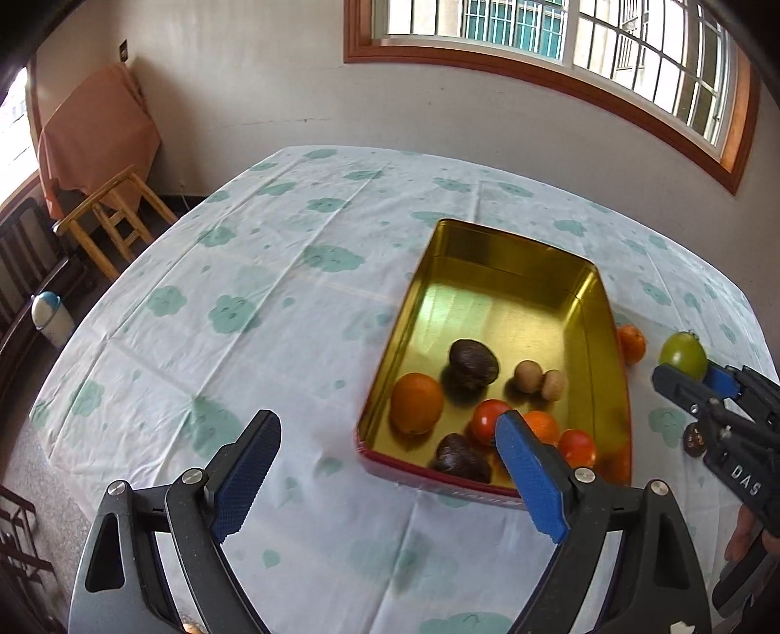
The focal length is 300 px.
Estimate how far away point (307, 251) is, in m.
0.32
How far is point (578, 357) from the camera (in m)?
0.24
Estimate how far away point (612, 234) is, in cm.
40.0
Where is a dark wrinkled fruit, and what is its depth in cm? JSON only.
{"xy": [472, 362], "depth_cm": 19.8}
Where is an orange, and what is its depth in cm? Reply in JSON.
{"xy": [418, 397], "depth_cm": 18.1}
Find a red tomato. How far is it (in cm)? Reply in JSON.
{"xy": [488, 410], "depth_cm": 18.1}
